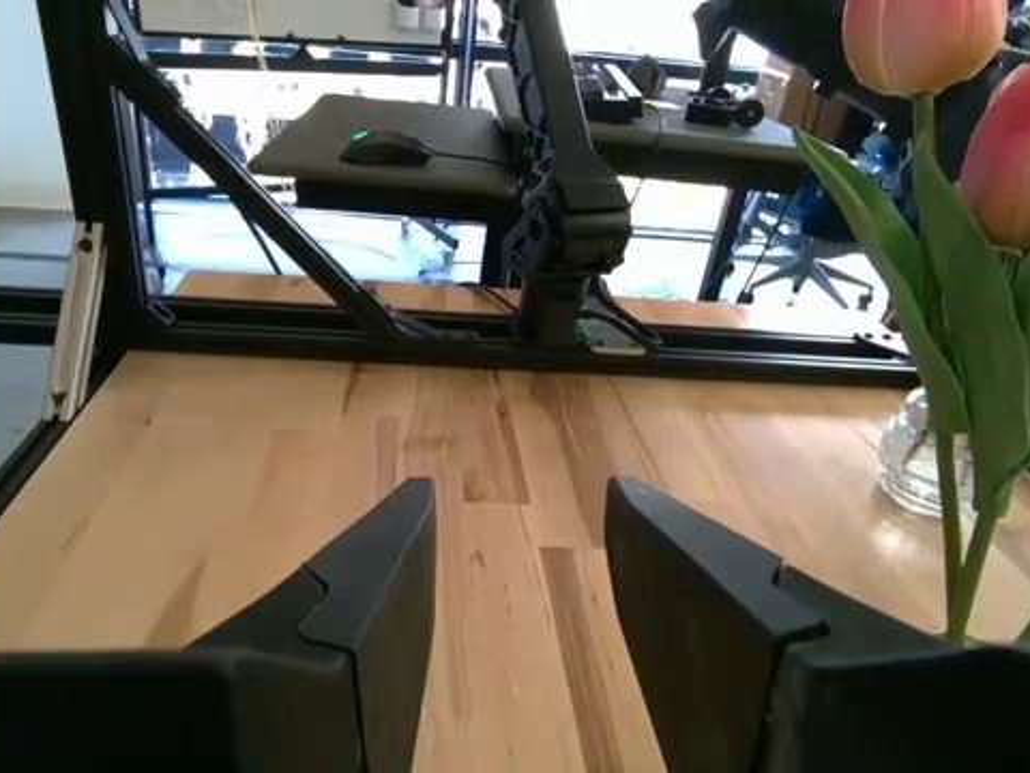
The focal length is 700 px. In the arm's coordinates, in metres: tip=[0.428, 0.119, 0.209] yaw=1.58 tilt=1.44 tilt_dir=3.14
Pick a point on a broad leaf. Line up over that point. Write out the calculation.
Broad leaf: at (885, 235)
Going straight down, the gripper lands: below the image
Error right in the image ≈ 0.099 m
Error up in the image ≈ 0.093 m
Image right, in the arm's axes = (cos(yaw), sin(yaw)) = (cos(1.58), sin(1.58)) = (-0.009, 1.000)
Image up, in the arm's axes = (-sin(yaw), cos(yaw)) = (-1.000, -0.009)
Move = error right × image right + error up × image up = 0.099 × (-0.009, 1.000) + 0.093 × (-1.000, -0.009) = (-0.094, 0.098) m
Target = tip + move = (0.428, 0.119) + (-0.094, 0.098) = (0.334, 0.217) m
Distance to move = √((-0.094)² + 0.098²) = 0.136 m
Lined up to begin with (within 0.02 m)? 0.136 ≥ 0.02, so no
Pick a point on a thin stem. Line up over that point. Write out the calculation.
Thin stem: at (947, 462)
Going straight down, the gripper lands: below the image
Error right in the image ≈ 0.128 m
Error up in the image ≈ 0.074 m
Image right, in the arm's axes = (cos(yaw), sin(yaw)) = (cos(1.58), sin(1.58)) = (-0.009, 1.000)
Image up, in the arm's axes = (-sin(yaw), cos(yaw)) = (-1.000, -0.009)
Move = error right × image right + error up × image up = 0.128 × (-0.009, 1.000) + 0.074 × (-1.000, -0.009) = (-0.075, 0.127) m
Target = tip + move = (0.428, 0.119) + (-0.075, 0.127) = (0.353, 0.246) m
Distance to move = √((-0.075)² + 0.127²) = 0.147 m
Lined up to begin with (within 0.02 m)? 0.147 ≥ 0.02, so no
